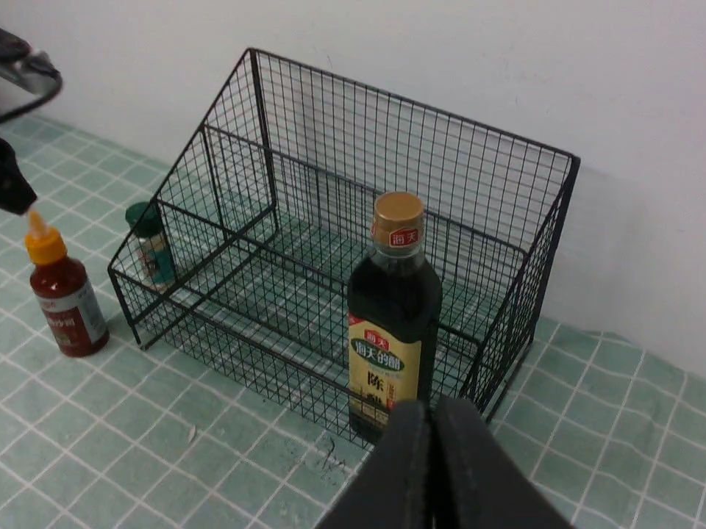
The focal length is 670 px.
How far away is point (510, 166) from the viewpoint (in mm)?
657

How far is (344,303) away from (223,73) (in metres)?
0.31

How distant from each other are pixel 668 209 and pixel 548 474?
0.27 m

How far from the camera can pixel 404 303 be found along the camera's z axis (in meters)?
0.49

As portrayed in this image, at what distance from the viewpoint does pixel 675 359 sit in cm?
68.8

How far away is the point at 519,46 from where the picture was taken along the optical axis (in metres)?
0.58

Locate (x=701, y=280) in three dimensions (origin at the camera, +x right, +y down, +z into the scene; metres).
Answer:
(0.333, 0.015, 0.613)

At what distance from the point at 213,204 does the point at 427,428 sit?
2.822 feet

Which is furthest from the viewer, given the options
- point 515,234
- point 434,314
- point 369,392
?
point 515,234

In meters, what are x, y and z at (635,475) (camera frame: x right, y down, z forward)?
(0.261, 0.196, 0.597)

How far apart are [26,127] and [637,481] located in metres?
1.00

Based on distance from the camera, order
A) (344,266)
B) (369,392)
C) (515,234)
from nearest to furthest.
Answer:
(369,392) → (515,234) → (344,266)

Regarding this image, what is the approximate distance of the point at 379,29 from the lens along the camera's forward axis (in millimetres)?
651

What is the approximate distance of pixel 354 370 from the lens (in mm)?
573

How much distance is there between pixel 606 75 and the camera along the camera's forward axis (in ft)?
1.80

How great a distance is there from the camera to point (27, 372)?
729 mm

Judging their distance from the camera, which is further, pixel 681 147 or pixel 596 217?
pixel 596 217

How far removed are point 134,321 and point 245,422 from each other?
0.606 ft

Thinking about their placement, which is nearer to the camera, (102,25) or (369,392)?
(369,392)

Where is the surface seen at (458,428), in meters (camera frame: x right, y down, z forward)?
(0.016, 0.025, 0.099)

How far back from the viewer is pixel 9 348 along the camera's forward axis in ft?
2.48

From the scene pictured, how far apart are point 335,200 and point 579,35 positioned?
37.9cm
